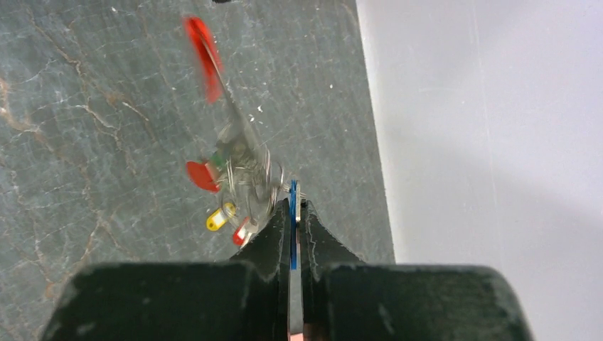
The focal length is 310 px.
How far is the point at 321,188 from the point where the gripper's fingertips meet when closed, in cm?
45.0

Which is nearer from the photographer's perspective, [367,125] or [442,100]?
[442,100]

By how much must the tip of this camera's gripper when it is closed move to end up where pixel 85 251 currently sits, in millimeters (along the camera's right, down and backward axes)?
(-226, 68, -173)

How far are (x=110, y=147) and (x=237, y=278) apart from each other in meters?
0.376

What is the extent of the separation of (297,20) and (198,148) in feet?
1.069

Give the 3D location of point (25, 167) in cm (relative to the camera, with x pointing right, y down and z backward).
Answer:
(-26.4, -0.4, -29.3)

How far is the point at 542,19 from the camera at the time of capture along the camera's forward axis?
52.9cm

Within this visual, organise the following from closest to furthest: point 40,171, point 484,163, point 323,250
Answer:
point 323,250 < point 40,171 < point 484,163

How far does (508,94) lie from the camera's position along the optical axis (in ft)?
1.919

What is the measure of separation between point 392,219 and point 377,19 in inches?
19.25

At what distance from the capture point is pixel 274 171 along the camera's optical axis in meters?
0.516

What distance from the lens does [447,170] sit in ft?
2.255

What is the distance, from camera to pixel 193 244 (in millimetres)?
407

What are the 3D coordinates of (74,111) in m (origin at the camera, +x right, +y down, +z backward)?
(-0.239, -0.063, -0.322)

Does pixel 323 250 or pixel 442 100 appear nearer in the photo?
pixel 323 250

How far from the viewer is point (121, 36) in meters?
0.359

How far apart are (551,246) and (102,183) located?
0.754 m

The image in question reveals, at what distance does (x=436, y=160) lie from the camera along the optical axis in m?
0.699

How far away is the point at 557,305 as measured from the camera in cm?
59.6

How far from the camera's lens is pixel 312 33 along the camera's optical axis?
0.604 m

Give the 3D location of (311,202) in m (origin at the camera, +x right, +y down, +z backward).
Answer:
(0.021, 0.057, -0.575)

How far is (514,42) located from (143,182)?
665 millimetres

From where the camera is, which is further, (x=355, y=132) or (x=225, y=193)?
(x=355, y=132)

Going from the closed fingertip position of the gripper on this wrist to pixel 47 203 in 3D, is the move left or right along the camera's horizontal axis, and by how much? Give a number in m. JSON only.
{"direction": "left", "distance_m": 0.249}

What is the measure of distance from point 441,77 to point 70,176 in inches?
26.51

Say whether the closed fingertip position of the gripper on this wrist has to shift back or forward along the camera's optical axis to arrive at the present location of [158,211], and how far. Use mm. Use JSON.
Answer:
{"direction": "forward", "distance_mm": 229}

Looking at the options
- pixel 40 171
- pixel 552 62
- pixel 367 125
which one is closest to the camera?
pixel 40 171
